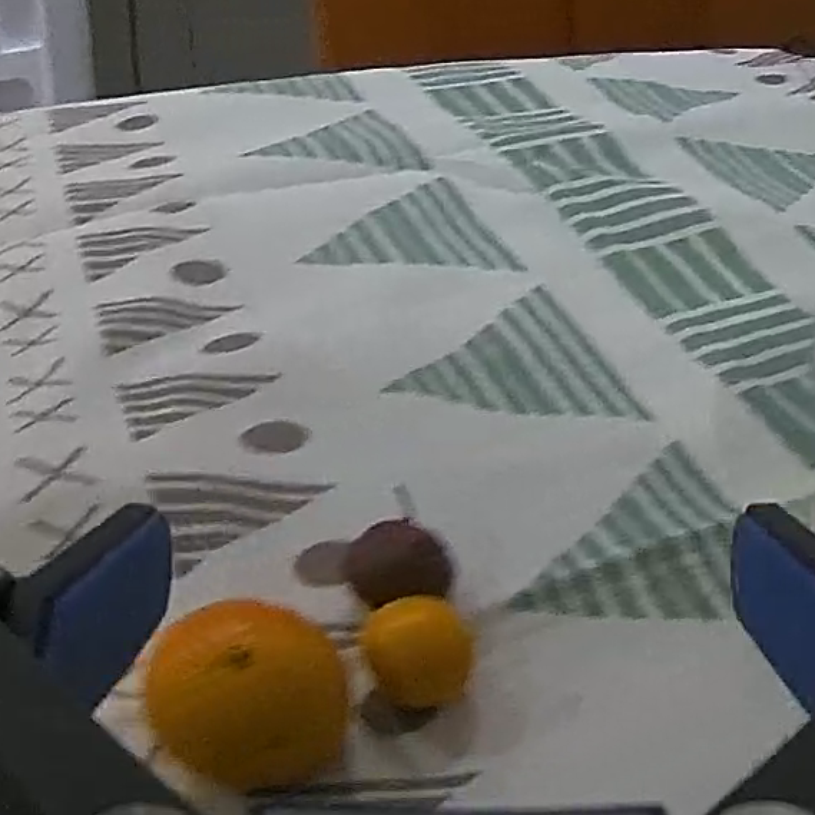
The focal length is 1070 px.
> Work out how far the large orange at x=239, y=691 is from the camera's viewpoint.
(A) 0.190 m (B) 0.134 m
A
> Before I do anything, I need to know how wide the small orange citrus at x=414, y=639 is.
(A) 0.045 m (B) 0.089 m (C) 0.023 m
C
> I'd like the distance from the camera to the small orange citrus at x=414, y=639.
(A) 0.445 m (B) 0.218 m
B
